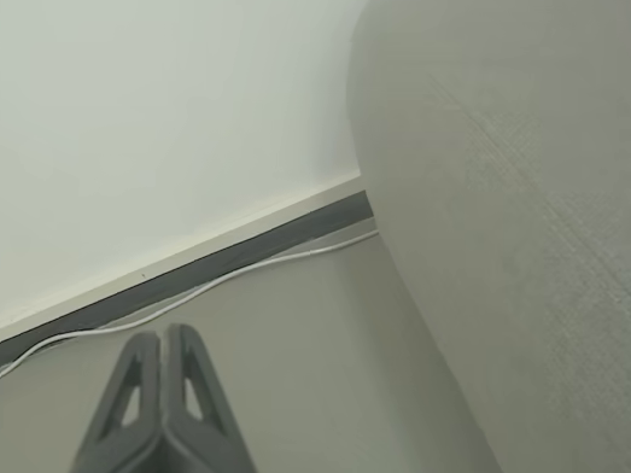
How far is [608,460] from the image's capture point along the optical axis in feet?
0.785

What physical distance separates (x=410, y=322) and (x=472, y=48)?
0.385 metres

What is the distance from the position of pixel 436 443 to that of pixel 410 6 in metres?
0.378

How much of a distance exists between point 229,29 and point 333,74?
0.132 metres

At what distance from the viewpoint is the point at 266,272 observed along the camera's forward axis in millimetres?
837

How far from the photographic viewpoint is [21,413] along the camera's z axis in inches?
30.25

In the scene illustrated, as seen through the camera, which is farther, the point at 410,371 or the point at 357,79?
the point at 410,371

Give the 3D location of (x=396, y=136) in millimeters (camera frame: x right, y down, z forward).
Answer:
(49, -65, 421)

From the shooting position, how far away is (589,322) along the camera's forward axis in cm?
25.2

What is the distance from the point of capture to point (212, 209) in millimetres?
796

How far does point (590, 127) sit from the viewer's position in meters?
0.286

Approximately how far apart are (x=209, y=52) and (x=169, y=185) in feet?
0.578

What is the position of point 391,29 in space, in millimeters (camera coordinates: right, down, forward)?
(48, -143, 452)

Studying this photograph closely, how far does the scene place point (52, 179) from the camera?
0.700 meters

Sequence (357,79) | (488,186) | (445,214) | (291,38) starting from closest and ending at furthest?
1. (488,186)
2. (445,214)
3. (357,79)
4. (291,38)

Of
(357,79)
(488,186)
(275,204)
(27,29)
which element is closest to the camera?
(488,186)

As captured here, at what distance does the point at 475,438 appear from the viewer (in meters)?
0.578

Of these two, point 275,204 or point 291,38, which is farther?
point 275,204

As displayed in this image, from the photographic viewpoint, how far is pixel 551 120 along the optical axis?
302 mm

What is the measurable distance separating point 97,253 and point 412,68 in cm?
53.7

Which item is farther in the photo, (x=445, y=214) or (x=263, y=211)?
(x=263, y=211)

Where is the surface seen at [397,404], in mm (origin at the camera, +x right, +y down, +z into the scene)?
(79, 169, 627)

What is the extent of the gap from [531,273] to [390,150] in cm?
18.0
